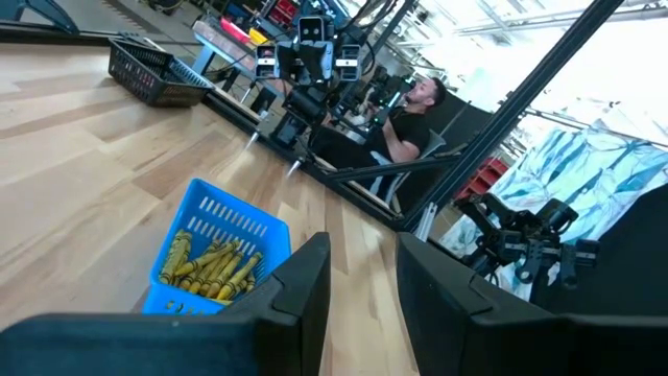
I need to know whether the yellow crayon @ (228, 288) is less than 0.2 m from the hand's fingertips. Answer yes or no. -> no
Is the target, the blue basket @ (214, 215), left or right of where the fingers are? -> left
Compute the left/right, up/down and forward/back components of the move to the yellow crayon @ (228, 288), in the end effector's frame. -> left 0.109 m, down 0.133 m, forward 0.161 m
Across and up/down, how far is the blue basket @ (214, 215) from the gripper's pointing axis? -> left 0.139 m, down 0.091 m
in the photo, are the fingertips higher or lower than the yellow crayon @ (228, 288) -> higher
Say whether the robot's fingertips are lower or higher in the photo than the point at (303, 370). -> higher
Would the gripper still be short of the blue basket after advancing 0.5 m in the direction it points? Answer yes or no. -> no
